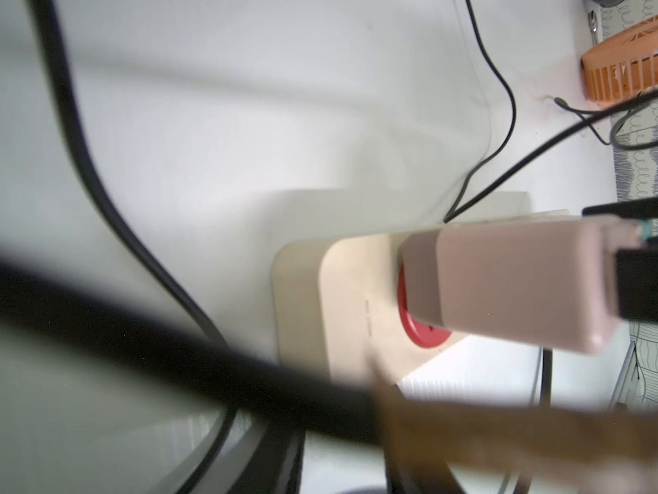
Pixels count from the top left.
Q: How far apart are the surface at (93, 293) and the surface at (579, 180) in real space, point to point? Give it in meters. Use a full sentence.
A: The direct distance between the surface at (93, 293) and the surface at (579, 180) works out to 0.46 meters.
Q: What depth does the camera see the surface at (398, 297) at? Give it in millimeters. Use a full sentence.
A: The distance from the camera to the surface at (398, 297) is 86 millimeters.
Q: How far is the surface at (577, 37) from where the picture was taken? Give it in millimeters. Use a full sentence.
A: The z-distance from the camera to the surface at (577, 37) is 350 millimeters.
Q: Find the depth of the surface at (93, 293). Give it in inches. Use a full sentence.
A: The camera is separated from the surface at (93, 293) by 3 inches.
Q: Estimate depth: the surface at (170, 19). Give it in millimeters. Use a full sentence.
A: The surface at (170, 19) appears at a camera distance of 74 millimeters.
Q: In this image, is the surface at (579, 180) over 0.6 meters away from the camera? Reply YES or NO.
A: NO
